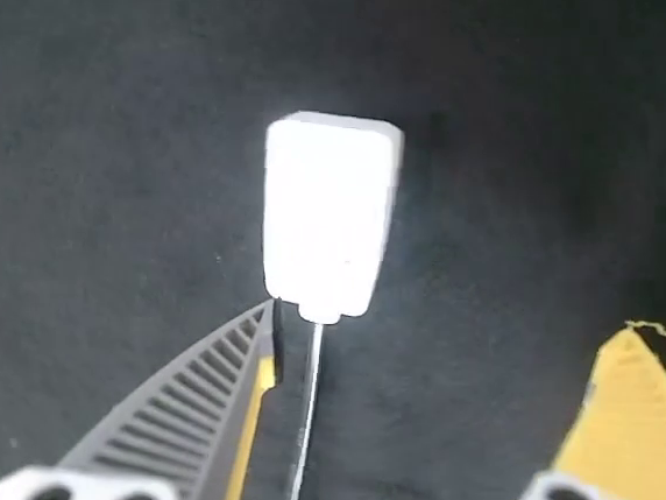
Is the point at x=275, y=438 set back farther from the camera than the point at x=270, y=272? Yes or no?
yes
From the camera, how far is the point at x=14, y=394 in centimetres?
20.9cm
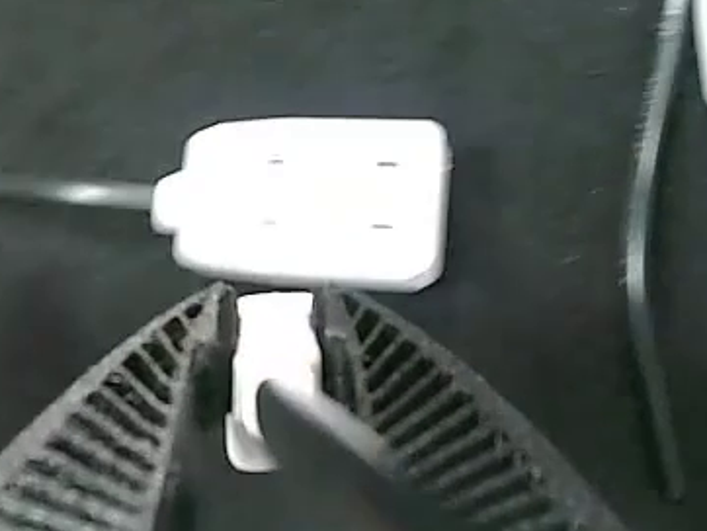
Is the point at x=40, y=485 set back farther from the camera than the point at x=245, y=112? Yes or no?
no
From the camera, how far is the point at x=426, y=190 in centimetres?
16.2cm
